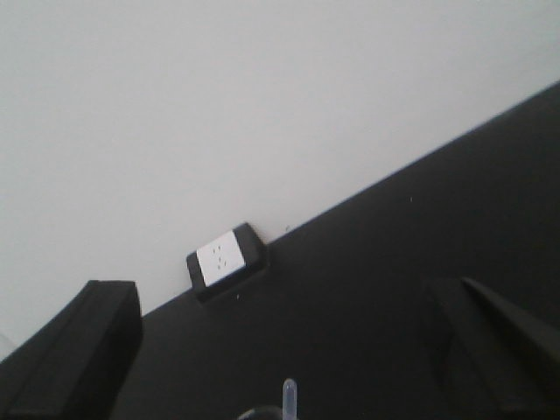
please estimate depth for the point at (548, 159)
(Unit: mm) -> 604 millimeters
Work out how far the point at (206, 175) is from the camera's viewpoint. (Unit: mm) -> 799 millimeters
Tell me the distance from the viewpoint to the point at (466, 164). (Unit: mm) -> 702 millimeters
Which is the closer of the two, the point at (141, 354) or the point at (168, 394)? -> The point at (168, 394)
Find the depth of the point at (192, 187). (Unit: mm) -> 806 millimeters
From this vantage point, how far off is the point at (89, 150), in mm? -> 772 millimeters
